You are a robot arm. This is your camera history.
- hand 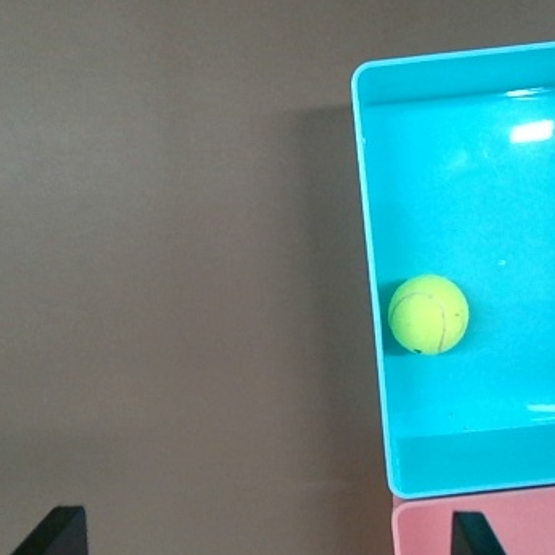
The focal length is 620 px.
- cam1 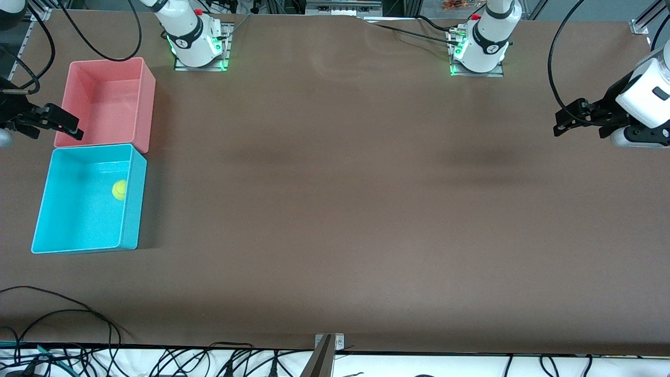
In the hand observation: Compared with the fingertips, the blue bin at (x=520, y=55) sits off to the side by 15.5 cm right.
